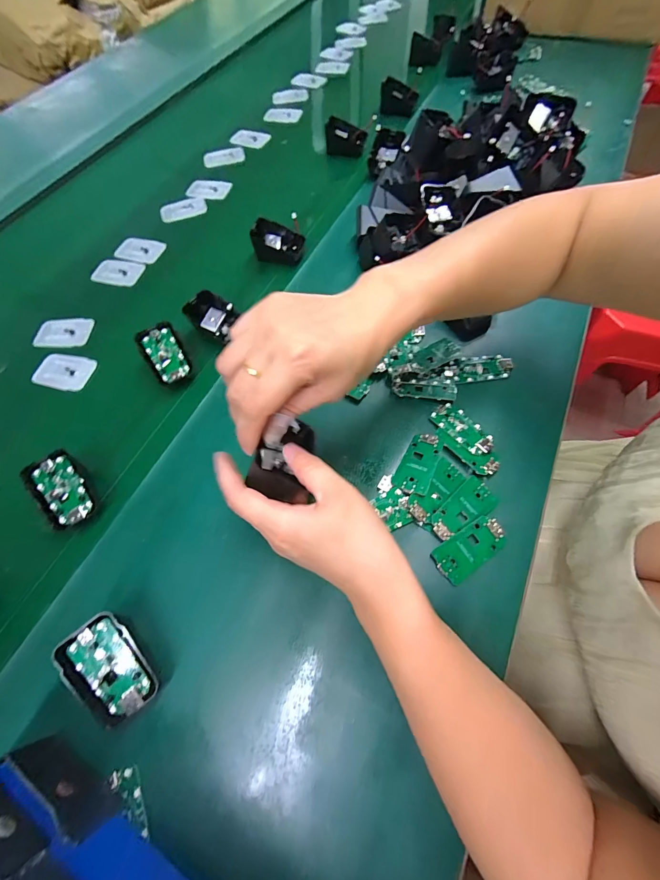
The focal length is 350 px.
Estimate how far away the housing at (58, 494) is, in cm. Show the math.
Opposite edges: (43, 458), (80, 525)
Physical span ≈ 7.0 cm
Span in pixels = √((80 − 43)² + (525 − 458)²) = 77 px
Distance = focal length × physical span / span in pixels = 350 × 7.0 / 77 = 31.8 cm
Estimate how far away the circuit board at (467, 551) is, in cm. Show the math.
Opposite edges: (439, 572), (499, 523)
Physical span ≈ 6.4 cm
Span in pixels = √((499 − 439)² + (572 − 523)²) = 77 px
Distance = focal length × physical span / span in pixels = 350 × 6.4 / 77 = 29.1 cm
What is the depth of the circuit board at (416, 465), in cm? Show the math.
Opposite edges: (435, 436), (403, 494)
Physical span ≈ 6.1 cm
Span in pixels = √((435 − 403)² + (494 − 436)²) = 66 px
Distance = focal length × physical span / span in pixels = 350 × 6.1 / 66 = 32.3 cm
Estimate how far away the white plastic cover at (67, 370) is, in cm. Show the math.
Opposite edges: (38, 366), (91, 376)
Physical span ≈ 6.4 cm
Span in pixels = √((91 − 38)² + (376 − 366)²) = 54 px
Distance = focal length × physical span / span in pixels = 350 × 6.4 / 54 = 41.5 cm
